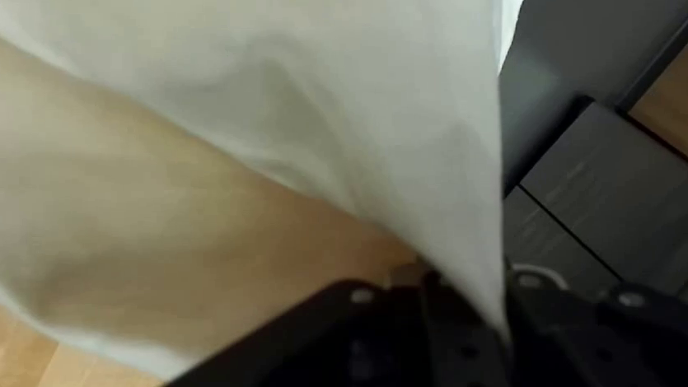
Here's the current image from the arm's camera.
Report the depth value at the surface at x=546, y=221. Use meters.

Measured from the camera, the surface at x=546, y=221 is 2.056 meters away.

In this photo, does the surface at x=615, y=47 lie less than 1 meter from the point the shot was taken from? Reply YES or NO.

NO

